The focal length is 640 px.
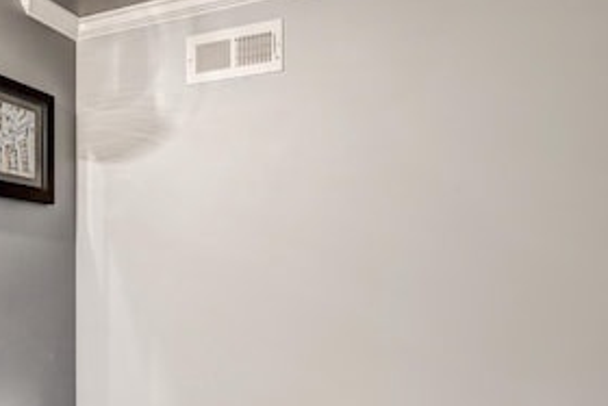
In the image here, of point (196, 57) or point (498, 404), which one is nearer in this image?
point (498, 404)

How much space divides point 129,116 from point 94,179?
254 mm

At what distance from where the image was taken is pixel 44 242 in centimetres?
205

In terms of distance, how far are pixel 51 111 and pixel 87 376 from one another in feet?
3.06

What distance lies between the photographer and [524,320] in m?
1.80

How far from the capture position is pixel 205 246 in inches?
81.6

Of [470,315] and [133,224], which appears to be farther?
[133,224]

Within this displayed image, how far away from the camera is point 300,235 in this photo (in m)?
1.99

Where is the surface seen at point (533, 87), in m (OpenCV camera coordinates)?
(0.57, -0.29, 1.87)

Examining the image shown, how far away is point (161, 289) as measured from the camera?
6.89 ft

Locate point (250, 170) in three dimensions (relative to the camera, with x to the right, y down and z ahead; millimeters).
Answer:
(-179, -98, 2061)

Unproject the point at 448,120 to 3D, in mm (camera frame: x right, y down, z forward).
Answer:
(377, -216, 1917)

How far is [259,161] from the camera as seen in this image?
6.75ft

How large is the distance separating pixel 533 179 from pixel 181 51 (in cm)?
115

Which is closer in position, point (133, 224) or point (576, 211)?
point (576, 211)

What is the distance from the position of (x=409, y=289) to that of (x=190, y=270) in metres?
0.69

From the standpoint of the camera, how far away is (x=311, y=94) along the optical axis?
2.04 m

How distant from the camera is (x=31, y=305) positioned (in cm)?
196

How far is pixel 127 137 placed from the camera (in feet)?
7.26

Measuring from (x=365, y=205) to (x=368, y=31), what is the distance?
509 mm

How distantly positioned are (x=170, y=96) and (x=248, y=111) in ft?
0.96
